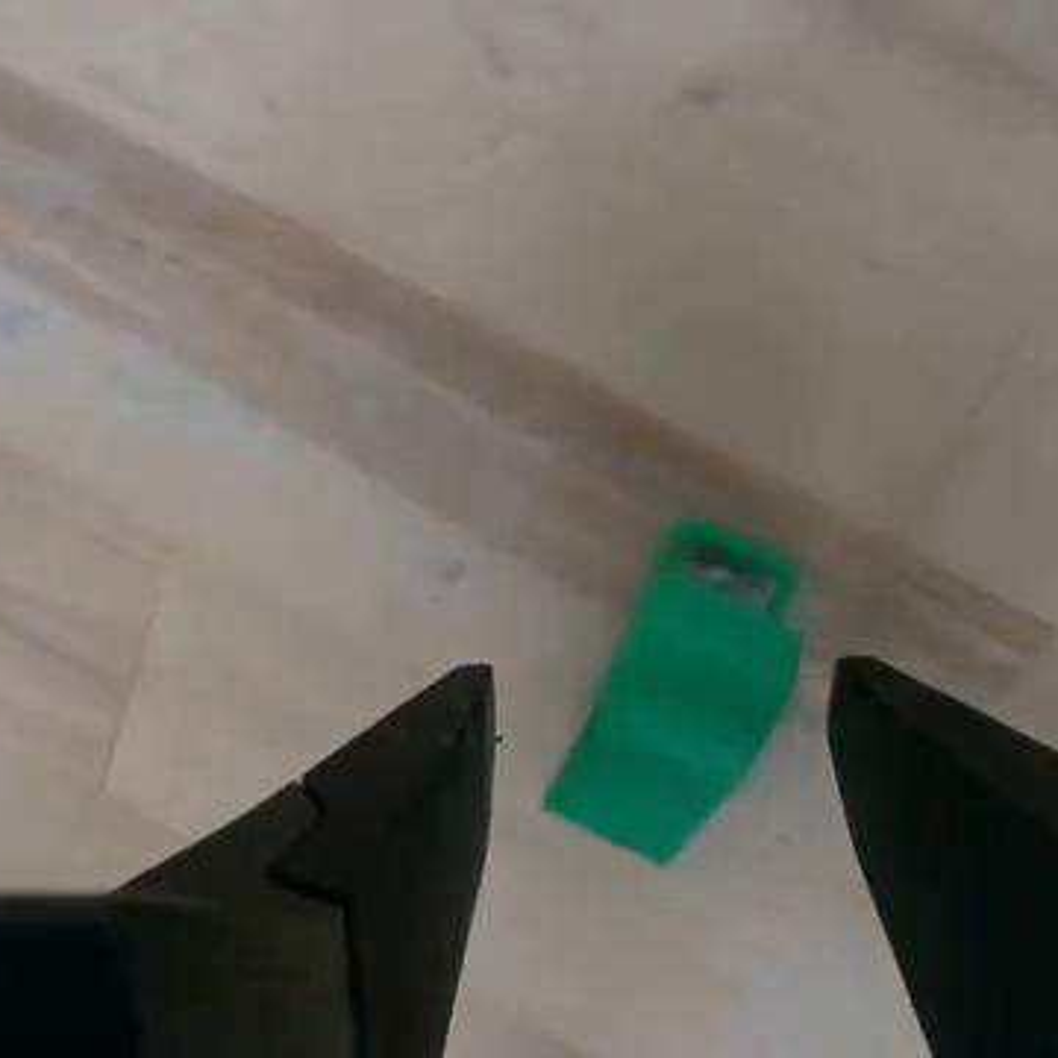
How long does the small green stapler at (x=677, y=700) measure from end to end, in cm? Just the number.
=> 4
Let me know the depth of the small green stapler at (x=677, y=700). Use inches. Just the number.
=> 4
